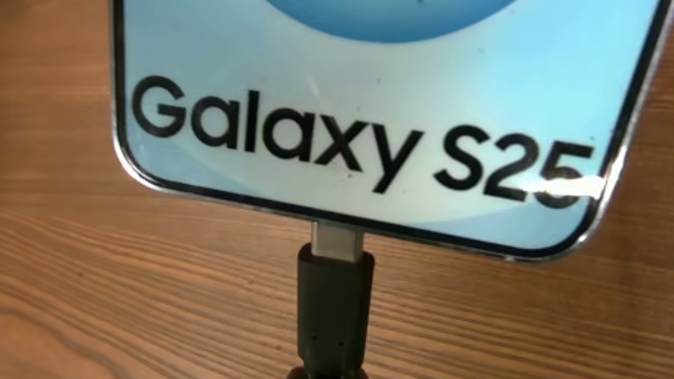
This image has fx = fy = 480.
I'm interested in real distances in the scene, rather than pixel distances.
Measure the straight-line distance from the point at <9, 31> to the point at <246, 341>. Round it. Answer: 0.47 meters
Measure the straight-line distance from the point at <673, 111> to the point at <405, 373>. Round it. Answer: 0.22 meters
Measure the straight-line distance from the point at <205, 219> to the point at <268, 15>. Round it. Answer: 0.34 meters
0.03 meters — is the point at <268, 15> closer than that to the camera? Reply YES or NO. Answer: NO
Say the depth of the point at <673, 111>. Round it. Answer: 0.26 meters
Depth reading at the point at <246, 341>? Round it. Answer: 0.36 meters
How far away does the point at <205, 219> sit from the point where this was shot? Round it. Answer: 0.39 meters
